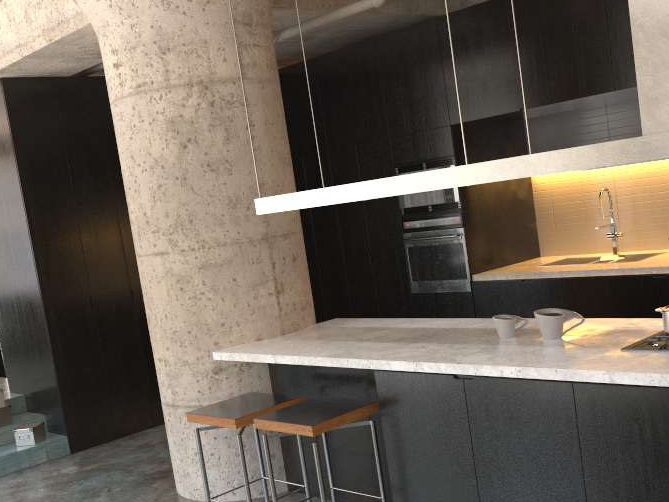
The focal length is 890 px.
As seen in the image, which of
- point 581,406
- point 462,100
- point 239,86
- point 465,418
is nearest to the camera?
point 581,406

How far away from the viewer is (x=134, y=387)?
755cm

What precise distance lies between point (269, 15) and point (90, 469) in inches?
139

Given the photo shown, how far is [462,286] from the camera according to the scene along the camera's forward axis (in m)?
7.28

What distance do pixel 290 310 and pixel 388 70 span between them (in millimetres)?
2894

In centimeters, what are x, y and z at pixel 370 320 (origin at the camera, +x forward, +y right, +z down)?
(550, 22, 43)

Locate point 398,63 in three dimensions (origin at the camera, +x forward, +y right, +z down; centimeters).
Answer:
(745, 53, -155)

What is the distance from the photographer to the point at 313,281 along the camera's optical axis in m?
8.65

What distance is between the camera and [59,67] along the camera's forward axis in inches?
272

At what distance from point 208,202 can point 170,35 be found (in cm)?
98

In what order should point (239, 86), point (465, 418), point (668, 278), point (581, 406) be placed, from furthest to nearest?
1. point (668, 278)
2. point (239, 86)
3. point (465, 418)
4. point (581, 406)

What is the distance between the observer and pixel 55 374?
23.3 ft

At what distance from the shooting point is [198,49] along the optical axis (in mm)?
5205

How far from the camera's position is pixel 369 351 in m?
4.42

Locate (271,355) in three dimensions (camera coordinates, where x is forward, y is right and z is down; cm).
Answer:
(476, -34, 56)

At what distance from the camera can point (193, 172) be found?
523cm

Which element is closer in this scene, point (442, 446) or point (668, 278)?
point (442, 446)

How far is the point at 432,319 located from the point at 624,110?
9.93ft

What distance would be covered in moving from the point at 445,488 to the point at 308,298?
1994mm

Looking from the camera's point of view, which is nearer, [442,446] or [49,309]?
[442,446]

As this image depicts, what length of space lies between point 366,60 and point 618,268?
9.39ft

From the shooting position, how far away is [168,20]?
17.0 ft

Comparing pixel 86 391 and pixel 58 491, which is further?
pixel 86 391
